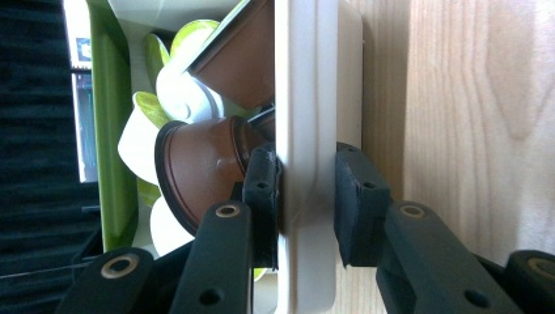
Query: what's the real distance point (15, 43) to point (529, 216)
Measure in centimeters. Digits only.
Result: 216.6
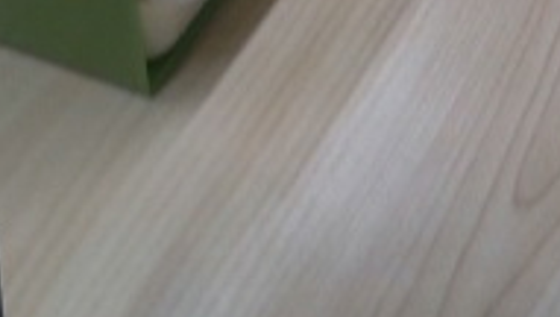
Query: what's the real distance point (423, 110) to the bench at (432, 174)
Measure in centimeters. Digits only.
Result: 2.2
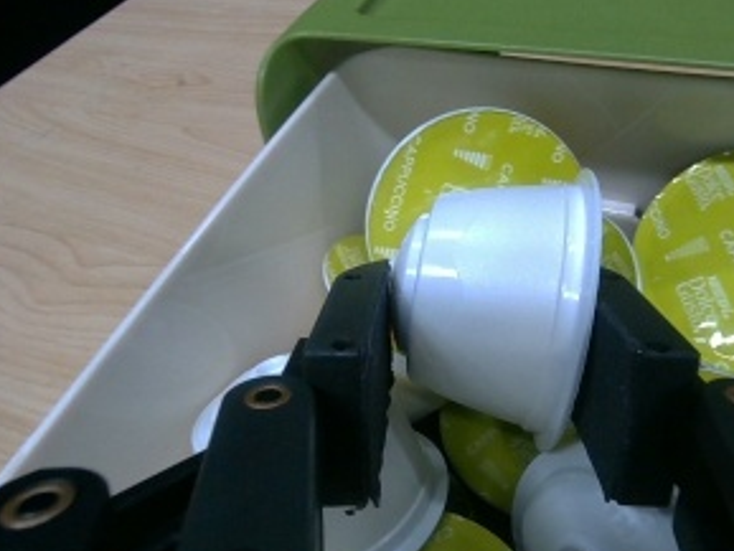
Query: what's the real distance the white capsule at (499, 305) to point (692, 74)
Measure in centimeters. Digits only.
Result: 6.5
